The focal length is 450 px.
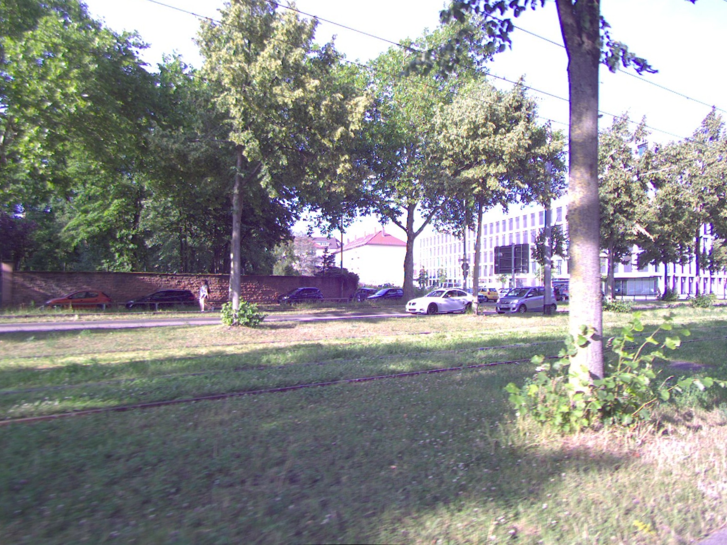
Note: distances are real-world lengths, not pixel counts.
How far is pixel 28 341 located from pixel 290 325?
6.66 meters

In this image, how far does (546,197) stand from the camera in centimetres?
1874

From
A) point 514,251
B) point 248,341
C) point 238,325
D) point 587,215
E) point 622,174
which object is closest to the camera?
point 587,215

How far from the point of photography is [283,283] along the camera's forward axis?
3978 centimetres

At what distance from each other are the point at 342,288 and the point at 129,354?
36.6m

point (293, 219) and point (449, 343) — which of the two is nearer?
point (449, 343)

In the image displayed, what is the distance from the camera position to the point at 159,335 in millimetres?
11051

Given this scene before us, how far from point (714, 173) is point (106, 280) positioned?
129ft

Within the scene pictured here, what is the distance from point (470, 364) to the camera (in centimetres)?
770

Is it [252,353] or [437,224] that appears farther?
[437,224]

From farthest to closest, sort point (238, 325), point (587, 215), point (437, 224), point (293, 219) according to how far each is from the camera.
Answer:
point (437, 224), point (293, 219), point (238, 325), point (587, 215)

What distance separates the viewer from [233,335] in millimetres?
11640

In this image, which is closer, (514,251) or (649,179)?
(649,179)

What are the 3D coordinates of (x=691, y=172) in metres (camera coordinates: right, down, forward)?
(20.11, -5.91, 27.96)

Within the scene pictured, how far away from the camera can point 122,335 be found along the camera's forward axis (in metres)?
11.1

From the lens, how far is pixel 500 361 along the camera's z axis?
7.94 metres

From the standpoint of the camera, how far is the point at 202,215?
40.0 m

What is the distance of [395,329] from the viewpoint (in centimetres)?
1356

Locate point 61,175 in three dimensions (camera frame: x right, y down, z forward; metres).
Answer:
(-17.02, -5.28, 24.87)

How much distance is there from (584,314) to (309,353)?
17.6ft

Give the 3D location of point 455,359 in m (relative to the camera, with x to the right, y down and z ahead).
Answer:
(1.66, 1.50, 8.12)

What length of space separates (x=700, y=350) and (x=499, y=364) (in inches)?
219

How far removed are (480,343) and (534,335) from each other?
219 cm
